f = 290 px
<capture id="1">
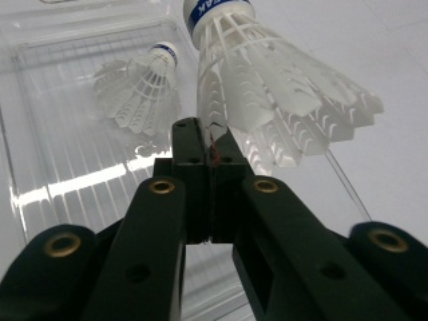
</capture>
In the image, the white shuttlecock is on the left.
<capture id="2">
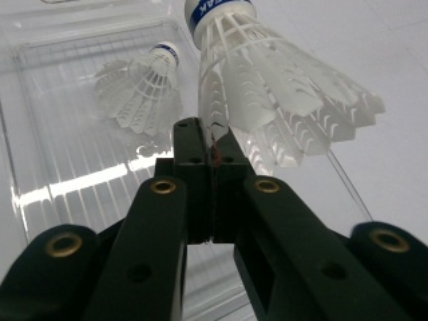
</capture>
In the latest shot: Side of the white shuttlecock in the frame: left.
